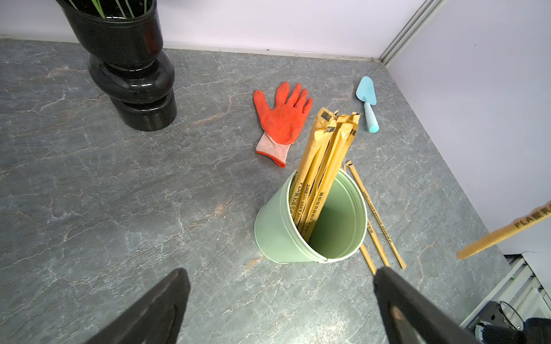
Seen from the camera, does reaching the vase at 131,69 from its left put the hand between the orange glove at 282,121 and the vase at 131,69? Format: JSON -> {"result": "no"}
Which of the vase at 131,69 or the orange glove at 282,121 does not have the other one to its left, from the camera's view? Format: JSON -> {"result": "the vase"}
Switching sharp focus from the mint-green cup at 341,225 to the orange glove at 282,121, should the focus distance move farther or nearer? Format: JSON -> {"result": "farther"}
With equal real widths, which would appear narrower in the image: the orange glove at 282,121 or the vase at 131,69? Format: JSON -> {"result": "the orange glove"}
